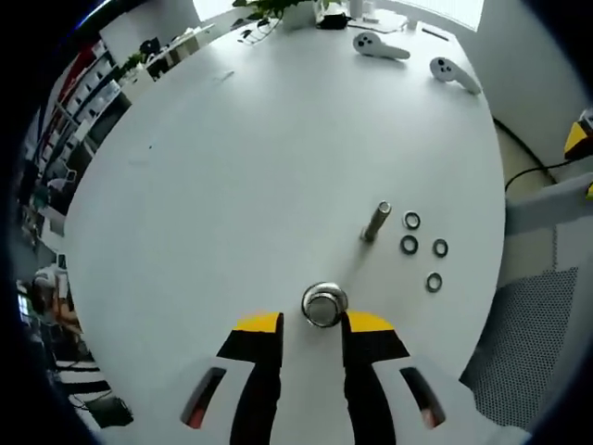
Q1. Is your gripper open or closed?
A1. Open

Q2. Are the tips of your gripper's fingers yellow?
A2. Yes, they are

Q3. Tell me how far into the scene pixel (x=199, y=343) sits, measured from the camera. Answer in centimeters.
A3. roughly 16.0 centimetres

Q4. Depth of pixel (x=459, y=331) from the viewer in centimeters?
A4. roughly 13.7 centimetres

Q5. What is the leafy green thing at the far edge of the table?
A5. A plant

